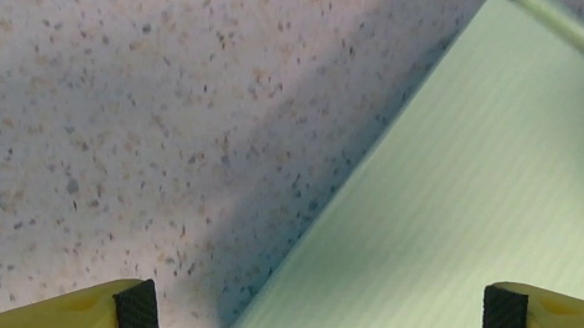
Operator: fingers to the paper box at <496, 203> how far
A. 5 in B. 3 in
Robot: B
